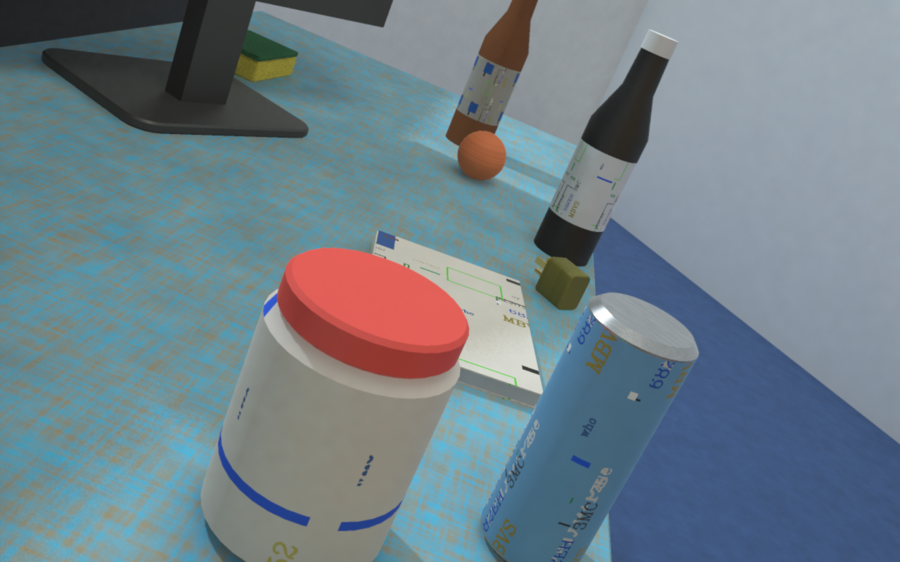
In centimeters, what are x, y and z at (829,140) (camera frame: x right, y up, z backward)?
(159.0, 58.8, -359.8)

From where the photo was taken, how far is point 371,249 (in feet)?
2.268

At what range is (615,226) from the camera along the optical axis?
4.480 metres

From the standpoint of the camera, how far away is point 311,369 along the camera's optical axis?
0.307 metres

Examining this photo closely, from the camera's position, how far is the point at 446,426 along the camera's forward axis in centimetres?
49.8

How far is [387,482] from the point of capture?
1.098 ft

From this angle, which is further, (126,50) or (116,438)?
(126,50)

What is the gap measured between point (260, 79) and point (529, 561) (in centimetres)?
77.0

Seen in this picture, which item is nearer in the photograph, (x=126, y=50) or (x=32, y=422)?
(x=32, y=422)

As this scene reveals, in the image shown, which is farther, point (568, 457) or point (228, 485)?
point (568, 457)

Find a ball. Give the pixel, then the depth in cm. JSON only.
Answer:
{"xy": [481, 155], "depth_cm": 96.7}

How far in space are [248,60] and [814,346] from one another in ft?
10.272

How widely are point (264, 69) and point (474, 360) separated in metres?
0.601

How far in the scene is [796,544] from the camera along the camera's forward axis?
7.393 feet

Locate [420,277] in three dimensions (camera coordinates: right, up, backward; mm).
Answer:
(-13, 2, -367)

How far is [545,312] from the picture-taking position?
0.715 metres

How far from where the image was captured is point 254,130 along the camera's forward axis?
82.5cm

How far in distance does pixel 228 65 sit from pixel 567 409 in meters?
0.590

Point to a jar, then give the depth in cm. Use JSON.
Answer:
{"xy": [332, 409], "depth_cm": 31.0}
